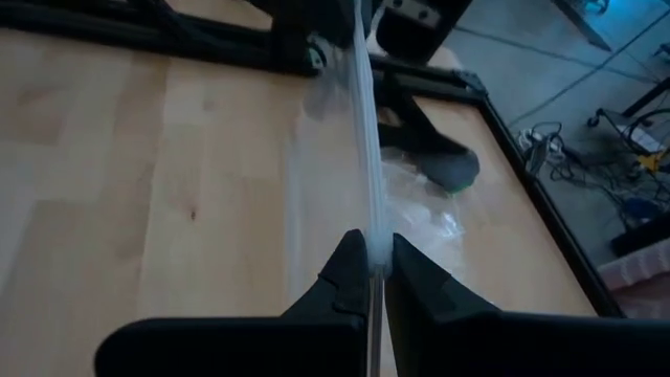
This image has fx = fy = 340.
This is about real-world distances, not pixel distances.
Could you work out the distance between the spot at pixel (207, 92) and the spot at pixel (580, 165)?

Somewhere around 240.0 cm.

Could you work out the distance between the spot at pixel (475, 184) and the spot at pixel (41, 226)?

Somewhere around 49.8 cm.

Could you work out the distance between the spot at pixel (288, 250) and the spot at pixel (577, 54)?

Somewhere around 425.7 cm.

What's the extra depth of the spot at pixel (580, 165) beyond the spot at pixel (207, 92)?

The gap is 170.5 cm.

